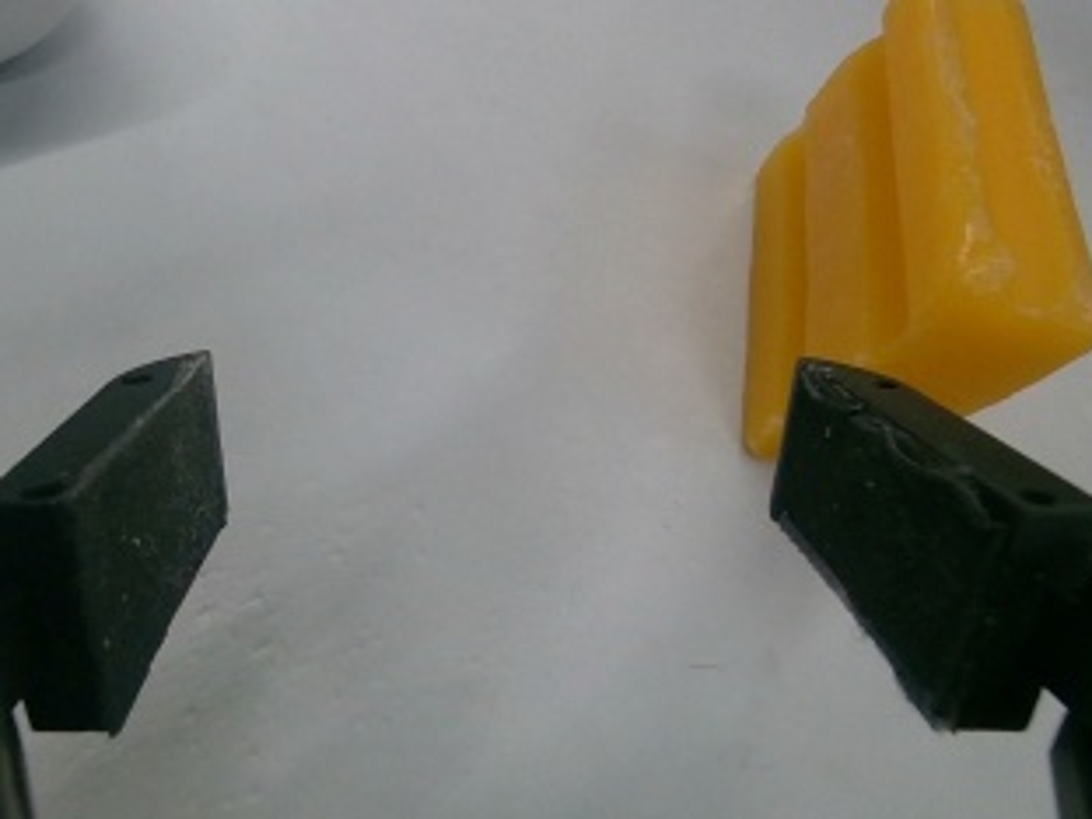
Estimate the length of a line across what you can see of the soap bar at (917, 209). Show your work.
Physical span: about 7.7 cm
Edges: (752, 246), (1066, 176)
Apparent span = sqrt((1066 - 752)^2 + (246 - 176)^2) = 322 px
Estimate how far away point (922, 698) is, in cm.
7.9
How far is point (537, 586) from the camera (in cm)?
15.5
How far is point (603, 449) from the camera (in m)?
0.17
